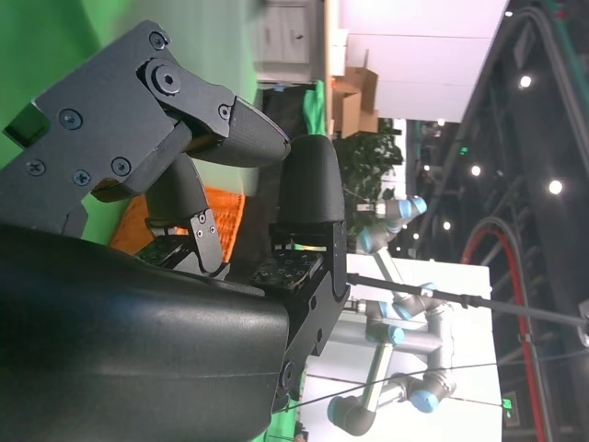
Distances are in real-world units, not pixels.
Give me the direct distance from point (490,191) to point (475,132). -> About 3.2 ft
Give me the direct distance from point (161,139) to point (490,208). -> About 17.4 ft
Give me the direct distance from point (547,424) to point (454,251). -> About 9.1 ft
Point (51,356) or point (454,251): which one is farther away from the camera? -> Point (454,251)
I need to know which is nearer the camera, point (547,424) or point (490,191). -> Point (547,424)
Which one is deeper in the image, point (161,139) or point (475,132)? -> Point (475,132)
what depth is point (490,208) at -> About 15.5 ft
